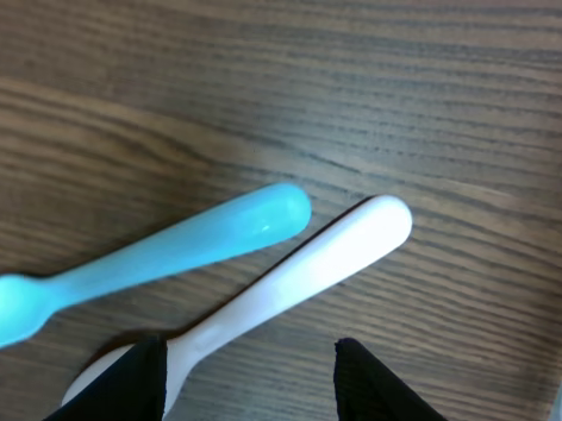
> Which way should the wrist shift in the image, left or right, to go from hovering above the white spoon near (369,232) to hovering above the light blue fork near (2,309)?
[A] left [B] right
[A] left
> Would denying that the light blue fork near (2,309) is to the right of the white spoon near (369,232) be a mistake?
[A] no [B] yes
[A] no
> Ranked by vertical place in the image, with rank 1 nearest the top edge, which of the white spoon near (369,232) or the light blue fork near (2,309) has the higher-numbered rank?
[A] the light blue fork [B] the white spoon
[A] the light blue fork
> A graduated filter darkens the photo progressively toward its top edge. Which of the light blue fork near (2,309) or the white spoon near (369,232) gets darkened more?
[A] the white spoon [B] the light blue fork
[A] the white spoon
